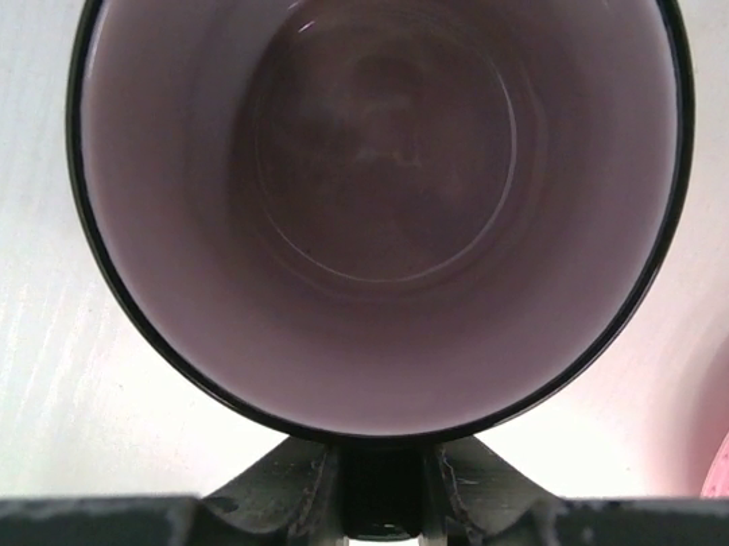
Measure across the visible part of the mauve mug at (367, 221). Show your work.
Physical size ≈ 8.8 cm
Edges: (82, 221), (675, 221)
Apparent size = 675 − 82 = 593 px
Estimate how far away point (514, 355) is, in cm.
10.5
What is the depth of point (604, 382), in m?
0.202
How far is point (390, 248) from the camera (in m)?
0.145
